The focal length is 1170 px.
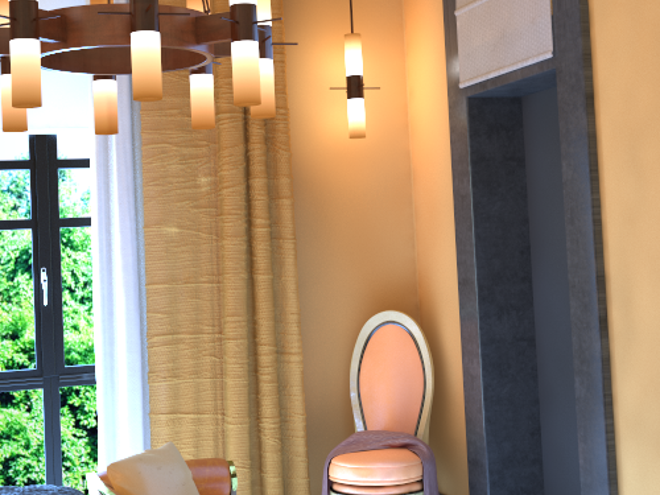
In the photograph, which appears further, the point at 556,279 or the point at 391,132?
the point at 391,132

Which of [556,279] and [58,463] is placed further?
[58,463]

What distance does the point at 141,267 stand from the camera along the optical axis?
5742 millimetres

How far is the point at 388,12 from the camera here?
622 centimetres

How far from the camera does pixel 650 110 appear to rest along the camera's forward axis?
4121 millimetres

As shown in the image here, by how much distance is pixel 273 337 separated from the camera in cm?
579

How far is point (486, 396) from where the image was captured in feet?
18.0

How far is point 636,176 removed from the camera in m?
4.22

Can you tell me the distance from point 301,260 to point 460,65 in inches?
52.3

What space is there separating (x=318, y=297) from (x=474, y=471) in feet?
3.91

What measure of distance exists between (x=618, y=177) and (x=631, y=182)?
0.09 meters

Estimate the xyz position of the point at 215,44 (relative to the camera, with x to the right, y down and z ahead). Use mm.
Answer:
(-392, -698, 3982)

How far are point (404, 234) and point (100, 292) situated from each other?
64.4 inches

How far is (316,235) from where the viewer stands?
20.0 ft

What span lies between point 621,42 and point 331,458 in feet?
8.04

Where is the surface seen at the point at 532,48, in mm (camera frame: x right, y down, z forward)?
(839, -825, 4803)

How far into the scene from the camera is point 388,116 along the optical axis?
20.4 ft

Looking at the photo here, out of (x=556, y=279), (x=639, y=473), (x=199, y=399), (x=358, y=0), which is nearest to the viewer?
(x=639, y=473)

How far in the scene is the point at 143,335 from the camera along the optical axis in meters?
5.74

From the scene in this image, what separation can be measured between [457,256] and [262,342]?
1.04 m

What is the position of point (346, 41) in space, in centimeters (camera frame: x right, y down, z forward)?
(8, -105, 592)

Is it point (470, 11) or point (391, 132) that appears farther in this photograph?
point (391, 132)

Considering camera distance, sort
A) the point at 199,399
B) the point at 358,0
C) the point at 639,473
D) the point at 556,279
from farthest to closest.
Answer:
1. the point at 358,0
2. the point at 199,399
3. the point at 556,279
4. the point at 639,473
